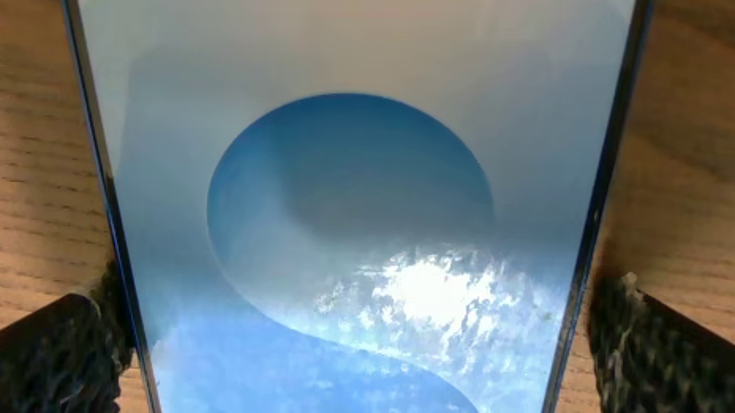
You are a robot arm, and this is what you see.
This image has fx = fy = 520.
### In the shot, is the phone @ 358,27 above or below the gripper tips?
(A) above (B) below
A

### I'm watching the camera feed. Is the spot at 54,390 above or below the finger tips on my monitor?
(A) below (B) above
A

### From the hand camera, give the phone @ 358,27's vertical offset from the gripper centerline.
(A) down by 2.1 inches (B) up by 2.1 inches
B

